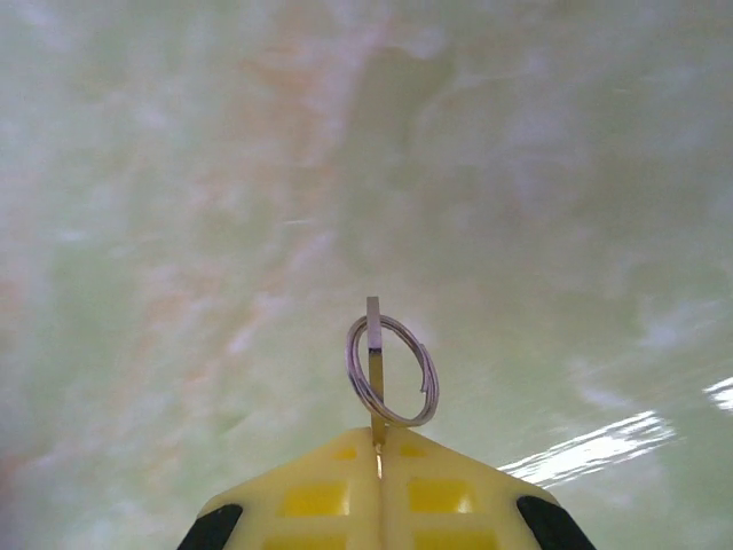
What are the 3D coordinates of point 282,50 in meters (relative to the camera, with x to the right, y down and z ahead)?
(-0.031, -0.079, 0.156)

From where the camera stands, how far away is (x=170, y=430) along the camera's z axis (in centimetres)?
21.3

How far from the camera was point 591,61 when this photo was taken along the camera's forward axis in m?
0.120

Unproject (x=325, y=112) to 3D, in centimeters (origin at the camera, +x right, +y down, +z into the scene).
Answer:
(-1.5, -5.6, 15.4)

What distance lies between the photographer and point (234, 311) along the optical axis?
184mm

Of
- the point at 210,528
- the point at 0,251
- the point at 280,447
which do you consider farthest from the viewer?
the point at 0,251

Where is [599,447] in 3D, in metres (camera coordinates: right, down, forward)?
(0.071, 0.053, 0.136)

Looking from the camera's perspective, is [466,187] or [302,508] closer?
[302,508]

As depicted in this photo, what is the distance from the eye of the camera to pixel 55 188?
0.217m

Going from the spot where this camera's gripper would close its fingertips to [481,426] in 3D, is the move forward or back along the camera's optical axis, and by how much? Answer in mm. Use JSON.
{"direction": "forward", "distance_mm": 57}

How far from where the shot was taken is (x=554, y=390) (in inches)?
5.47

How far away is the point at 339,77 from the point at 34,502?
31.1cm

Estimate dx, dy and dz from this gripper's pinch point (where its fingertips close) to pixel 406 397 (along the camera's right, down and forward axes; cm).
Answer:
(1.1, 0.7, 6.7)

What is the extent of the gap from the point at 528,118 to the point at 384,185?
0.160 feet

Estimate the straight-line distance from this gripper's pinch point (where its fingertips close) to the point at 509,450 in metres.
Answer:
0.074

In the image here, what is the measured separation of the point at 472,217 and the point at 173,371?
0.152 meters

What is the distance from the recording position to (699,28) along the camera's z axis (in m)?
0.110

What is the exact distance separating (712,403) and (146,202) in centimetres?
21.7

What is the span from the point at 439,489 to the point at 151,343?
0.579ft

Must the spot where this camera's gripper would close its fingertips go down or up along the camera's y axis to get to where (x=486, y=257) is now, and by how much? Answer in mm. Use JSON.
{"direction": "up", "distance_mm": 42}

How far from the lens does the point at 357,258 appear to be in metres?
0.158

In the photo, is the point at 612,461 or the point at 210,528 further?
the point at 612,461

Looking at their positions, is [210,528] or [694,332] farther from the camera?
[694,332]

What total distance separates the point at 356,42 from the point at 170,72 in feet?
0.270

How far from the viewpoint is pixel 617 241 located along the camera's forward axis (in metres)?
0.125

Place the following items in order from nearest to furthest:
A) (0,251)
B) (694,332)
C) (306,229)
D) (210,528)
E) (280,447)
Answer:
(210,528), (694,332), (306,229), (280,447), (0,251)

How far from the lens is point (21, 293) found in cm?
24.3
